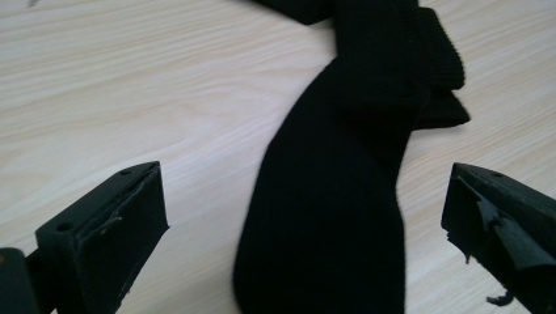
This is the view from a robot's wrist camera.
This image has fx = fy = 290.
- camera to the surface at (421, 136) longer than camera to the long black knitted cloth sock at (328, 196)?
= Yes
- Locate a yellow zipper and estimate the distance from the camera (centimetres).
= Can't see any yellow zipper
